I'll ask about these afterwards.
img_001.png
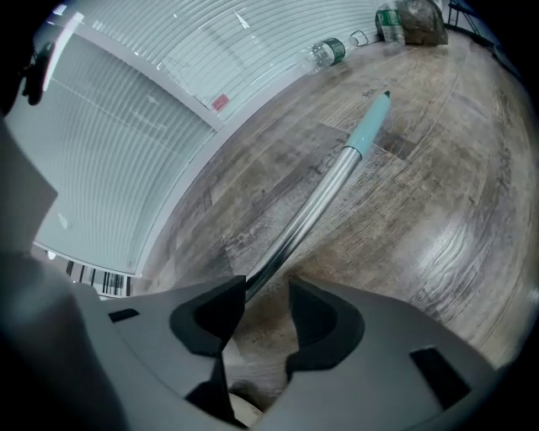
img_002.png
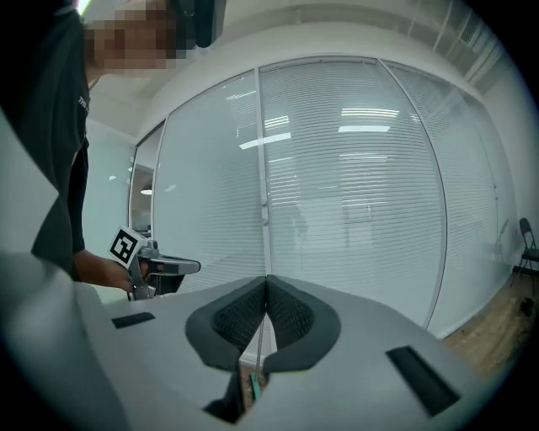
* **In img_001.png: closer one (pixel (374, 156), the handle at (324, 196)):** The handle at (324, 196)
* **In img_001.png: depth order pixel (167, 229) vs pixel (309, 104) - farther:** Pixel (167, 229)
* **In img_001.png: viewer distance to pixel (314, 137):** 7.3 inches
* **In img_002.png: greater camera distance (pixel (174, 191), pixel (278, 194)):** Pixel (174, 191)
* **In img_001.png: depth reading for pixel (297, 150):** 7.7 inches
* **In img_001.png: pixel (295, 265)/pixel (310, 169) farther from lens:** Pixel (310, 169)
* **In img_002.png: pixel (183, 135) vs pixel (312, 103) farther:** Pixel (183, 135)
